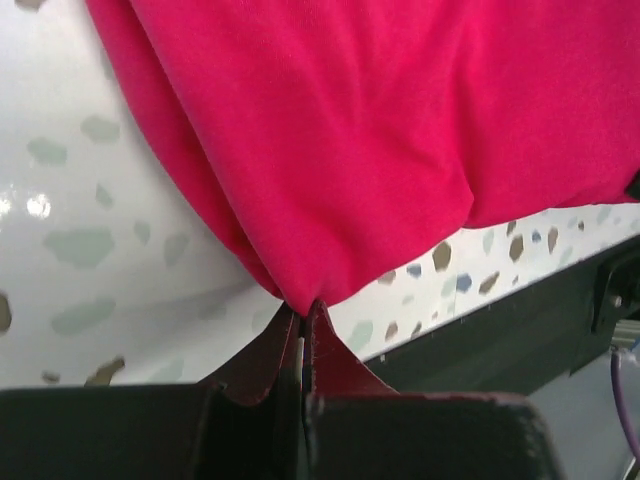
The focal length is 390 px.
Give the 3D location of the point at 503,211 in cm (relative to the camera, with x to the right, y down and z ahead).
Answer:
(8.7, -1.6, 19.0)

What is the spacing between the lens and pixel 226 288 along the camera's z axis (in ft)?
0.533

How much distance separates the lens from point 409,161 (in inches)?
6.71

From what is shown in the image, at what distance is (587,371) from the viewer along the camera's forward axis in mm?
393

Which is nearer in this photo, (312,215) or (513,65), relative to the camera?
(312,215)

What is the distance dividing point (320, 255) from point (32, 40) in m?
0.109

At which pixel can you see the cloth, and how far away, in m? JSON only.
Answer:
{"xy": [330, 150], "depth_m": 0.149}

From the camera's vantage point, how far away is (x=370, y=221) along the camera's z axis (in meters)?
0.161

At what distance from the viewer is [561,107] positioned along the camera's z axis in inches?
6.90

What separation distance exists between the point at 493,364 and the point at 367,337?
13.1 centimetres

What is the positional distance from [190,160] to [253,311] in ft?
0.238

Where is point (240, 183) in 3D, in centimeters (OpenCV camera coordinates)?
(-2.9, -2.0, 13.0)

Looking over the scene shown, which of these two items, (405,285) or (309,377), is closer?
(309,377)

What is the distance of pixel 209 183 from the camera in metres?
0.136

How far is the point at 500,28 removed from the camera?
0.173 meters

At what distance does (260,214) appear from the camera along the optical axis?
13.4 cm

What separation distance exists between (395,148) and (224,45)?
79 millimetres

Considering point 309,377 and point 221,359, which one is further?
point 221,359
